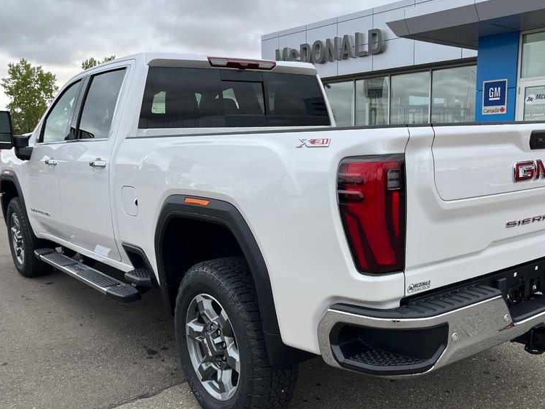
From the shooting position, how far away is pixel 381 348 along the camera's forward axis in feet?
7.54

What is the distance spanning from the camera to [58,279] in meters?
6.20

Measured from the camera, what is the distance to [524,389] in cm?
326

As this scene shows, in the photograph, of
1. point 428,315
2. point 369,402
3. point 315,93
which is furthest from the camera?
point 315,93

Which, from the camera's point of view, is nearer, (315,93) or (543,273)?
(543,273)

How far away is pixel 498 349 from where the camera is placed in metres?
3.86

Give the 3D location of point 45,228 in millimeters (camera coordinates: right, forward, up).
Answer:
(-2165, 5476, -229)

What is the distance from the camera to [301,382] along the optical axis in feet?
11.3

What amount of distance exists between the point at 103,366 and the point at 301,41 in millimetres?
16857

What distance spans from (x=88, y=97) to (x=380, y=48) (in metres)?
13.3

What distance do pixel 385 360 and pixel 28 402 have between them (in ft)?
7.31

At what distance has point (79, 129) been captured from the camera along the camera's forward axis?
4.68m

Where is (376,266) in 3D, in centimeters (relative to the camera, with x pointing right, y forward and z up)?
(40, 214, -24)

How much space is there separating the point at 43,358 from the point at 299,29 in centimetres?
1694

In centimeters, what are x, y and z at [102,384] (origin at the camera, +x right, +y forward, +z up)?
(-106, 352, -113)

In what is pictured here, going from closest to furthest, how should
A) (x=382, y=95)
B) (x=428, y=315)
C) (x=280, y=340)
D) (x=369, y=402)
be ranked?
(x=428, y=315) → (x=280, y=340) → (x=369, y=402) → (x=382, y=95)

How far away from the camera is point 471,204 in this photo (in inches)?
93.1

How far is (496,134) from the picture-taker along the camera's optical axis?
2.44m

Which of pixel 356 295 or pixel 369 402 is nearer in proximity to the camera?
pixel 356 295

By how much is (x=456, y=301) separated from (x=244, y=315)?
3.22 ft

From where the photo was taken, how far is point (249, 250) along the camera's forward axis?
2562 mm

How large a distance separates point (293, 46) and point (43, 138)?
14982 millimetres

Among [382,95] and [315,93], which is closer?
[315,93]
